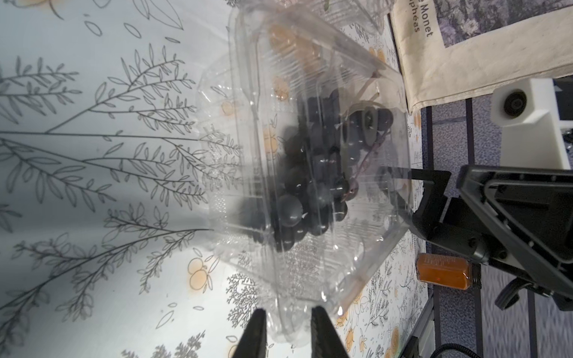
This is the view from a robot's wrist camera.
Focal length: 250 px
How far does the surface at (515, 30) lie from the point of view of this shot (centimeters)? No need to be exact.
37 cm
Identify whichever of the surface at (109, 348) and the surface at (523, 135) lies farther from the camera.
the surface at (523, 135)
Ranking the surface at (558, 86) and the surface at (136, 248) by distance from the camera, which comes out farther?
the surface at (558, 86)
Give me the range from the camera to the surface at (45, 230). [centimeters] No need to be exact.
9 cm
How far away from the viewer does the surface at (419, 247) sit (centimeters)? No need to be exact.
55 cm
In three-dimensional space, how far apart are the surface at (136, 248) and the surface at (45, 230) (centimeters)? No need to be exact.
3 cm
